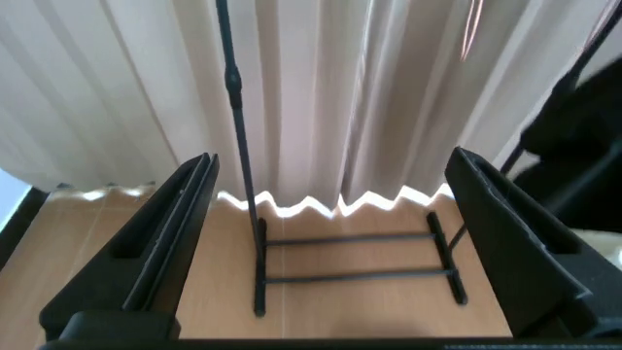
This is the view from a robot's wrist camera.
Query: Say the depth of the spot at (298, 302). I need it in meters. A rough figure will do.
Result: around 1.15 m
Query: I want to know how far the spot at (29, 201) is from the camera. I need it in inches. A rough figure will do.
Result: around 52 in
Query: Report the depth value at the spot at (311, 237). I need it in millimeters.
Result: around 1331 mm
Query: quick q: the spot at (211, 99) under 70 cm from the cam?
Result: nope
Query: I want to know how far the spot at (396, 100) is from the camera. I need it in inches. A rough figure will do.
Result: around 41 in
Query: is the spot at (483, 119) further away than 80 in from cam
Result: nope
